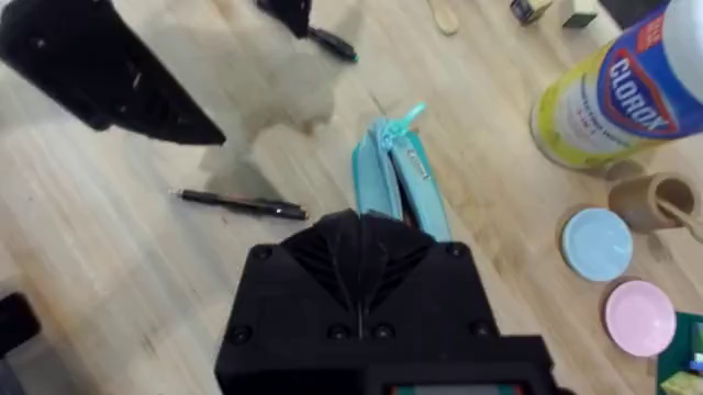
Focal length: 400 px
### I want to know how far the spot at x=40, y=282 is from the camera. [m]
~0.395 m

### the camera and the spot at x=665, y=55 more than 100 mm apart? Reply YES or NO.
YES

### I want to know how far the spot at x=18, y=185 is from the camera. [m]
~0.406 m

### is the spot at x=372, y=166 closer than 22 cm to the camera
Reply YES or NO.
NO

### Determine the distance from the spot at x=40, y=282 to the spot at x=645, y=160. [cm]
~67.0 cm

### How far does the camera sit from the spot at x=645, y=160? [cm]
~47.4 cm

